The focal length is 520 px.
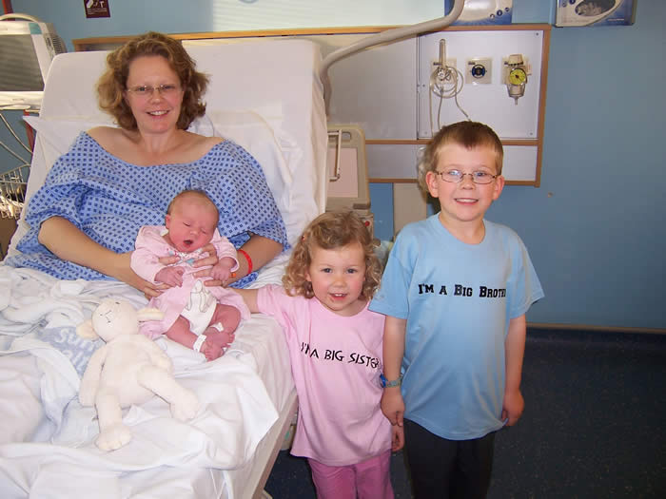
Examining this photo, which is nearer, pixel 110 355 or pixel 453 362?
pixel 110 355

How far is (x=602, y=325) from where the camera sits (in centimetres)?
262

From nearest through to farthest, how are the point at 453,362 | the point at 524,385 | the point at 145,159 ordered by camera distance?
the point at 453,362 < the point at 145,159 < the point at 524,385

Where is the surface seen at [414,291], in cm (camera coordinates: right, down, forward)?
(19, 10, 122)

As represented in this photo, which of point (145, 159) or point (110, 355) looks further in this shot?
point (145, 159)

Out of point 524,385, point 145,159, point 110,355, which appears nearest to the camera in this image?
point 110,355

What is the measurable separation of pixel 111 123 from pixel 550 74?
1856 mm

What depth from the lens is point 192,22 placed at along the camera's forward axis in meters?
2.60

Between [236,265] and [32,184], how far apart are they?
37.1 inches

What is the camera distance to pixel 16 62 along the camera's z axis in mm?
2422

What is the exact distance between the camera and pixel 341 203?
2135mm

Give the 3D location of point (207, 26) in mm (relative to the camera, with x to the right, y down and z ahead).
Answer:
(-625, -1117, 2596)

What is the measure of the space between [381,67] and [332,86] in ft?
0.80

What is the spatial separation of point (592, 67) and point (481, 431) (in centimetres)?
178

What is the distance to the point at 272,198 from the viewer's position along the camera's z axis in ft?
5.39

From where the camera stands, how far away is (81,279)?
51.5 inches

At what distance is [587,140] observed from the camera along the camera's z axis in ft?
7.80

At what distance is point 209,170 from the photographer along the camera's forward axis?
159 centimetres

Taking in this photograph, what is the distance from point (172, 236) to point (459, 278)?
2.35 feet

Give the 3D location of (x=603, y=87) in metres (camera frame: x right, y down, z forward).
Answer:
(1.20, -0.72, 2.30)

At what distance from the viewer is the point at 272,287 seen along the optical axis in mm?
1391

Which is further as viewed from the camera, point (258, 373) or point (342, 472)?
point (342, 472)

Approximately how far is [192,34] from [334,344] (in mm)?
1867
